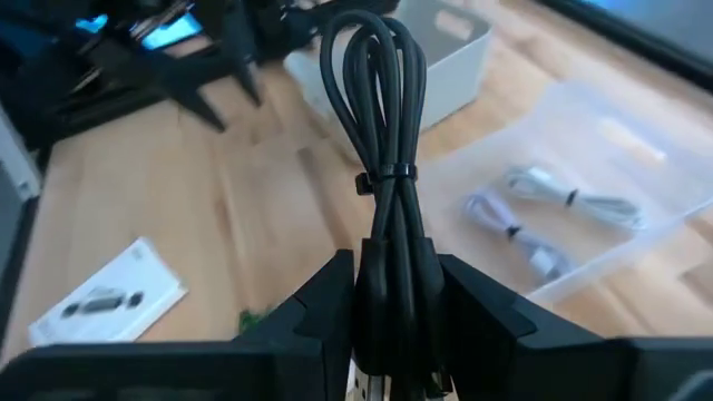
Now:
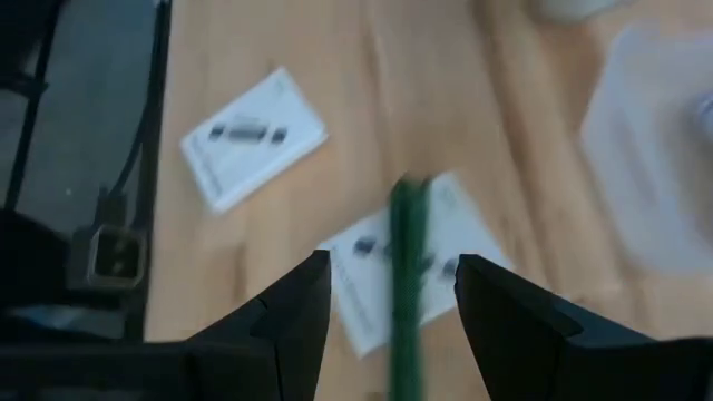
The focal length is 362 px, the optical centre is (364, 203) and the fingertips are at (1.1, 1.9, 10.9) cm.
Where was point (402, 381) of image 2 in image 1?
out of view
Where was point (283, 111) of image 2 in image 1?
[140, 276]
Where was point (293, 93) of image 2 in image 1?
[152, 256]
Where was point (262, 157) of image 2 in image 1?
[118, 323]
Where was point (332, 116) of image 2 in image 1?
[188, 271]
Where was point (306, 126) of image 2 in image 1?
[164, 284]
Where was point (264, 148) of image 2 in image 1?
[120, 314]
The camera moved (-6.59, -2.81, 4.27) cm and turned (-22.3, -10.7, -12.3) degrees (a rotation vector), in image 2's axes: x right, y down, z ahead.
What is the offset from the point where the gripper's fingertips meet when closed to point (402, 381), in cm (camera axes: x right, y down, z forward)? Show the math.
Same point in image 1: out of view, so can't triangulate
Depth by eye ≈ 23.1 cm
Right of the camera = (x - centre x) × depth / focal length = (402 - 364) × 23.1 / 362 = 2.4 cm
Down from the camera = (y - centre y) × depth / focal length = (381 - 203) × 23.1 / 362 = 11.4 cm
From the fingertips = (right, down, depth) - fingertips = (2.4, 11.4, 23.1) - (1.1, 1.9, 10.9) = (1.3, 9.5, 12.2) cm
Would closing now pinch that exact spot? no
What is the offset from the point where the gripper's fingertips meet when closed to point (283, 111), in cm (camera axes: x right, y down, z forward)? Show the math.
Same point in image 1: (140, 276)
Lens distortion: small
With the camera's turn undone = (140, 276) rotated by (22.3, 10.7, 12.3) degrees = (226, 94)
Shift in x = 226 - 283 = -57 px
Pixels from centre = 226 - 364 = -138 px
Depth = (focal length × move right - pixels from centre × move ahead) / shift = (362 × (-6.59) - (-138) × 4.27) / (-57) = (-2385.58 - (-589.26)) / (-57) = -1796.32 / (-57) = 31.5 cm
Right of the camera = (x - centre x) × depth / focal length = (283 - 364) × 31.5 / 362 = -7.0 cm
Down from the camera = (y - centre y) × depth / focal length = (111 - 203) × 31.5 / 362 = -8.0 cm
From the fingertips = (right, down, depth) - fingertips = (-7.0, -8.0, 31.5) - (1.1, 1.9, 10.9) = (-8.1, -9.9, 20.6) cm
Would closing now pinch that exact spot? no
